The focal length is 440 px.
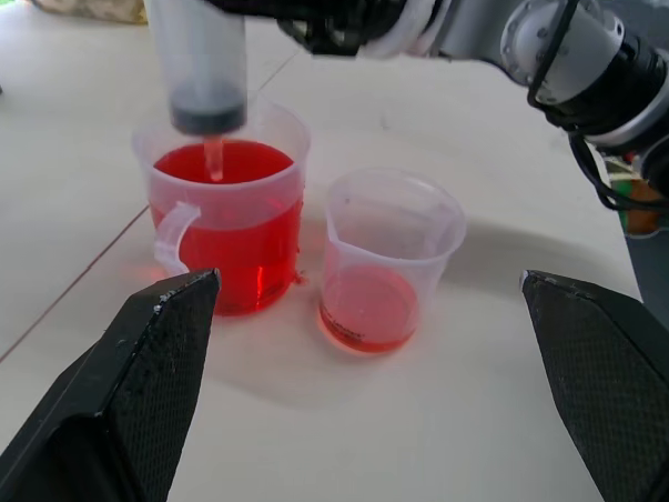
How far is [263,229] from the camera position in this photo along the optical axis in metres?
0.223

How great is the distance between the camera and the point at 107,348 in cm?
6.4

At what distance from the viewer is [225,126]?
227 millimetres

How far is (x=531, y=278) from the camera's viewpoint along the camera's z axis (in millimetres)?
96

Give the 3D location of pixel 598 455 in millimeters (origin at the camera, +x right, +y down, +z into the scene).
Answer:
(45, 35, 73)

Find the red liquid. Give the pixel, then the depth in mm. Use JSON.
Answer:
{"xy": [223, 167], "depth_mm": 256}

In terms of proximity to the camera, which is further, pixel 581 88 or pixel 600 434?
pixel 581 88

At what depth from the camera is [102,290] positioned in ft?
0.879

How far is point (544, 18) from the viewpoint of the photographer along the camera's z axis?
0.222m

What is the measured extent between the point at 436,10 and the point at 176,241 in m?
0.169

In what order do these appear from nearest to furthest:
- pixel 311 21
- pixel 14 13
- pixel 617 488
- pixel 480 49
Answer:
pixel 617 488, pixel 311 21, pixel 480 49, pixel 14 13

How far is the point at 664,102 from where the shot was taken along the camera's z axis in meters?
0.250

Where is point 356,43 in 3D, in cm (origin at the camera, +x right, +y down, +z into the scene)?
(1.1, -10.0, 21.0)

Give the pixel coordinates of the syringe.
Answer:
[196,50]

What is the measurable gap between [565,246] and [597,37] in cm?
17.1

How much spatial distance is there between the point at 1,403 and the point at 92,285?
3.13 inches

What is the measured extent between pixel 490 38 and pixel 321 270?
0.172m

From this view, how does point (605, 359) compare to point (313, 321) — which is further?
point (313, 321)

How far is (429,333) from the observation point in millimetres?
278
